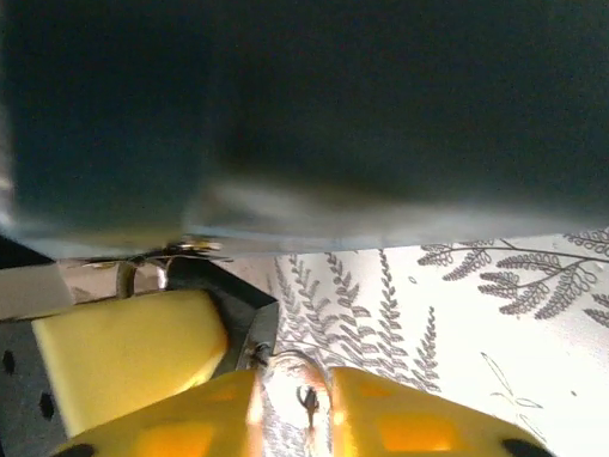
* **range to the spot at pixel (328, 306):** 19.0cm.
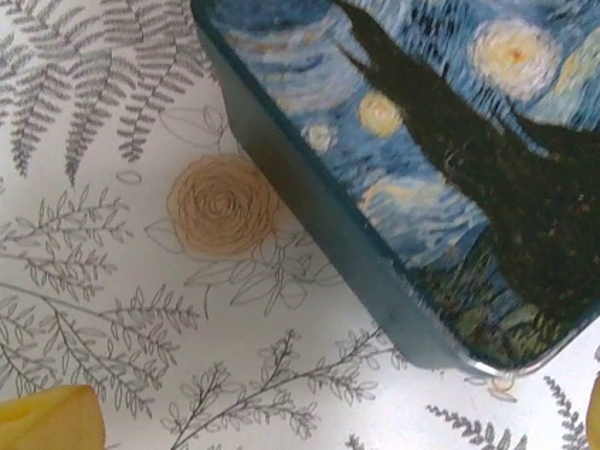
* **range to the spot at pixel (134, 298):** 19.5cm.
